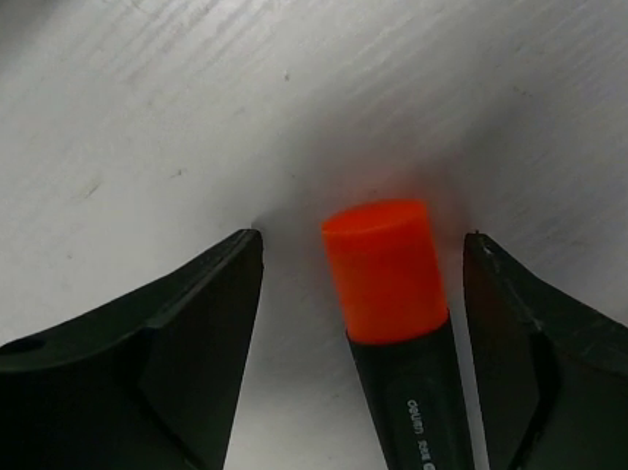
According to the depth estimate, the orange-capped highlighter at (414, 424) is 0.157 meters from the camera.
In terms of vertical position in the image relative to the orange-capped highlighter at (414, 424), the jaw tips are further up.
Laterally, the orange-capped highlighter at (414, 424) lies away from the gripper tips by 0.015 meters right.
